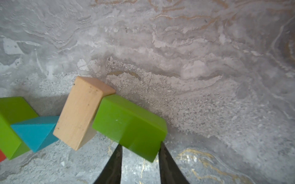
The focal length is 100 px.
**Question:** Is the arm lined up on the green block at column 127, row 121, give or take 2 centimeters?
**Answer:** No.

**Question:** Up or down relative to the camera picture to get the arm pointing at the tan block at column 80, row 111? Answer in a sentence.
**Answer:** Shift up.

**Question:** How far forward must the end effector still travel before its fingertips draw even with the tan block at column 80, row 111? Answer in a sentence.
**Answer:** I'd say 1.3 centimeters.

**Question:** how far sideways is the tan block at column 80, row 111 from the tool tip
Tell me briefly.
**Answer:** 5.7 centimeters to the left or so.

